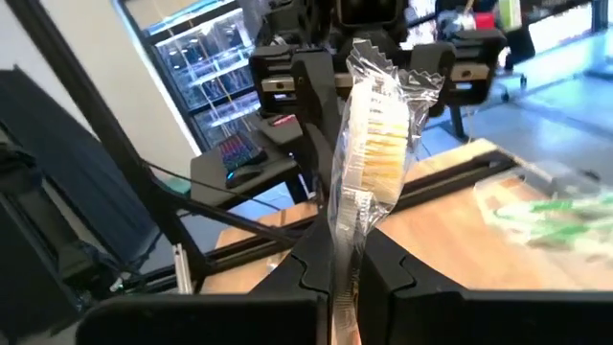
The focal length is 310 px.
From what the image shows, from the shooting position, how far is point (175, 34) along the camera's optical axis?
3303 millimetres

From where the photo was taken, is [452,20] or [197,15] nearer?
[452,20]

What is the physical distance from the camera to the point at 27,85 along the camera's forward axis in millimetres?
2523

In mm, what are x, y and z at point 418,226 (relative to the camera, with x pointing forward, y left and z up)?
(617, -211, -108)

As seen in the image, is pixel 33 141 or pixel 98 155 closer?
pixel 33 141

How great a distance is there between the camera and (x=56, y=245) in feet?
2.251

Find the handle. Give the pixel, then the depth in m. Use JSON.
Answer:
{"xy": [342, 251], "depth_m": 0.087}

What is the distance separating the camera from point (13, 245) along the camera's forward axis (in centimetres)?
212.1

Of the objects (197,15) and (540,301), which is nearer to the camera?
(540,301)

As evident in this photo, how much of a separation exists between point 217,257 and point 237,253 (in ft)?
0.177

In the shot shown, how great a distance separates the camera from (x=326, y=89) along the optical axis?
0.686ft

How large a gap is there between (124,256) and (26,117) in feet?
4.304

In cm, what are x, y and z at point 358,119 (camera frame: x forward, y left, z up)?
(8.9, -1.3, 1.5)

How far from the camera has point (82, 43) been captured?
10.103ft

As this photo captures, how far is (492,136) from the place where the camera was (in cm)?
247.0

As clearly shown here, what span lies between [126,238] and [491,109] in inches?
139.78

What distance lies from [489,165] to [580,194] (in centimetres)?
20.8

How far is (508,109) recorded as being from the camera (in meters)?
2.758
